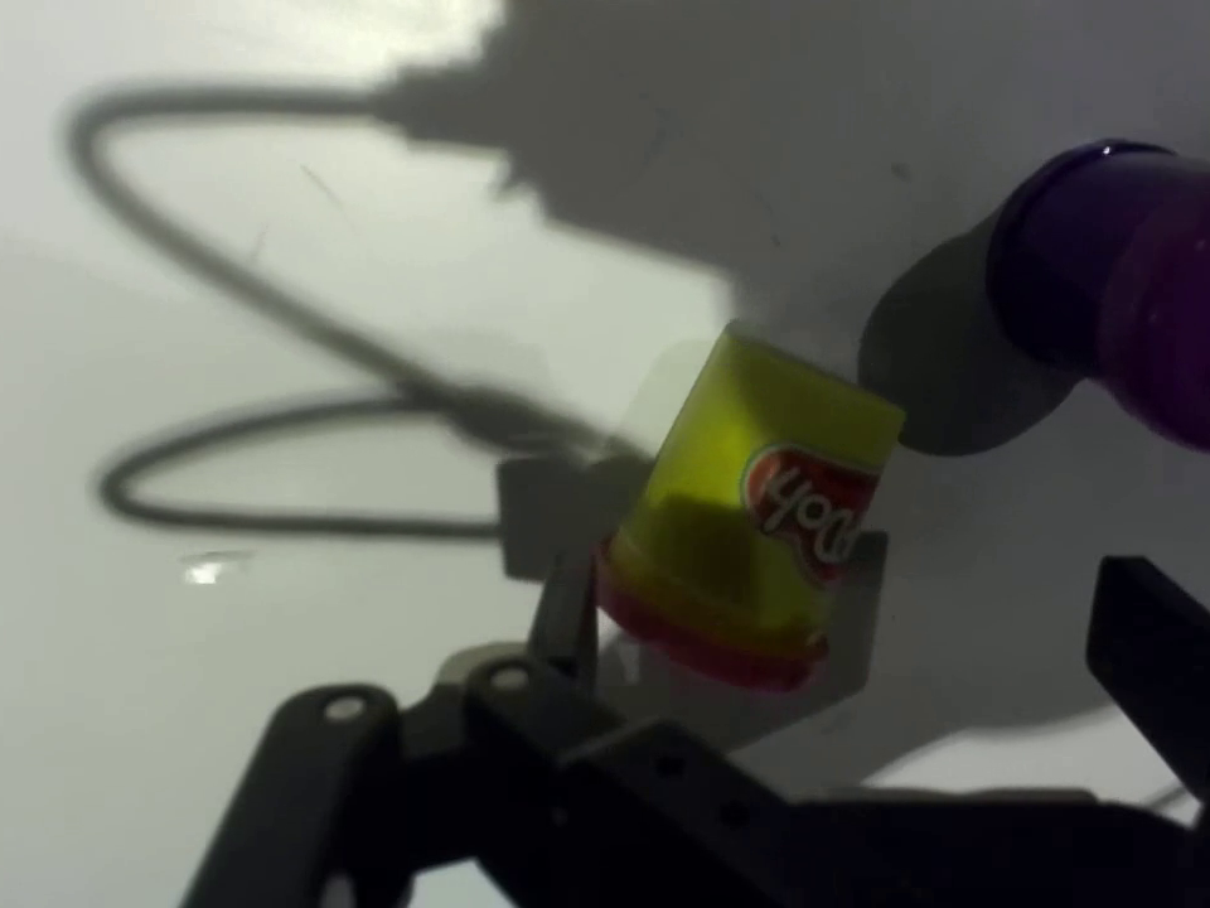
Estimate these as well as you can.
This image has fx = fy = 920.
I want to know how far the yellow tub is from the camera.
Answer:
Approx. 160 millimeters.
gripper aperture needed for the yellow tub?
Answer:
Approx. 40 millimeters.
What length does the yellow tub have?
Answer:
Approx. 58 millimeters.
